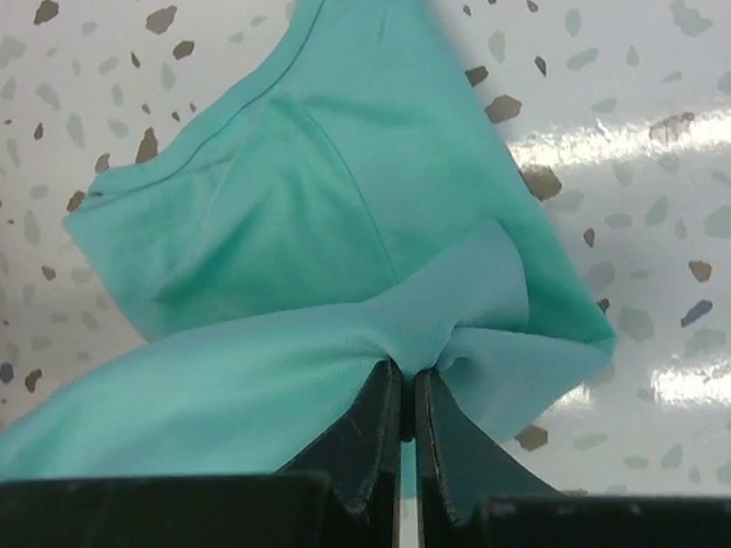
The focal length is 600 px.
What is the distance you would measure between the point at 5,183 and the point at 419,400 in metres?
0.369

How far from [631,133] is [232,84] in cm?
20.4

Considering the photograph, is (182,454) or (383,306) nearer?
(383,306)

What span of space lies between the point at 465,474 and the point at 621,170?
0.750 ft

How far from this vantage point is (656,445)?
0.902 ft

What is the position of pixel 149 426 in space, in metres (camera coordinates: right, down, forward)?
(-0.070, 0.049, 0.196)

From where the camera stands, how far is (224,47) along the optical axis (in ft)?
1.070

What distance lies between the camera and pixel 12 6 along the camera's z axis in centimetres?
36.9

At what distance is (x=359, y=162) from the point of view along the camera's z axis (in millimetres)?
301

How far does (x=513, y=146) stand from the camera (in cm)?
28.2

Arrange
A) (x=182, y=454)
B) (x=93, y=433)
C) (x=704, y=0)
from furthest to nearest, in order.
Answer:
(x=704, y=0) > (x=93, y=433) > (x=182, y=454)

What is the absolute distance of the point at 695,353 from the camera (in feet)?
0.867

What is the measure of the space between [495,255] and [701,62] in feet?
0.408

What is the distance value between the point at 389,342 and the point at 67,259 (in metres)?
0.303

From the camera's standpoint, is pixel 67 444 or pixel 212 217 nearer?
pixel 67 444

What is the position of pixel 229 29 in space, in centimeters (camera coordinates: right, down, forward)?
(-7.1, -12.8, 32.4)

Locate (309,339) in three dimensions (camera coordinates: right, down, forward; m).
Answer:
(-0.015, 0.018, 0.159)

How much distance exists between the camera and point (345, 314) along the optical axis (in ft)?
0.520

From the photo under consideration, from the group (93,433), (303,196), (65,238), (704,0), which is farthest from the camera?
(65,238)

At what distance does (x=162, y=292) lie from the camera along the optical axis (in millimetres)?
347

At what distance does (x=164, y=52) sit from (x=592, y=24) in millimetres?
224

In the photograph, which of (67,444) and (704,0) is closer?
(67,444)

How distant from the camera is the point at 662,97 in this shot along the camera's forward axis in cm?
25.7
